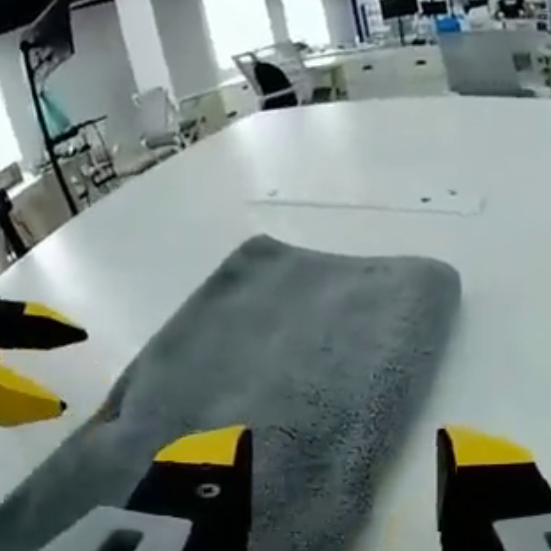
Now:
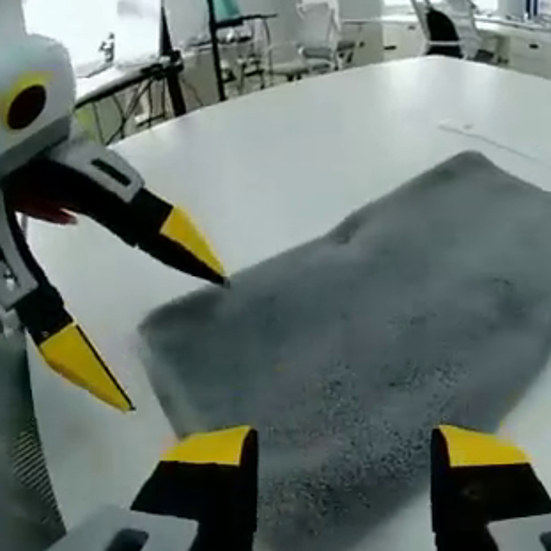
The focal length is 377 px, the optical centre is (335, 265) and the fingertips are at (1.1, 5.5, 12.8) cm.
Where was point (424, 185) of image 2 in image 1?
[205, 298]
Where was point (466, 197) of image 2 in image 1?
[253, 301]
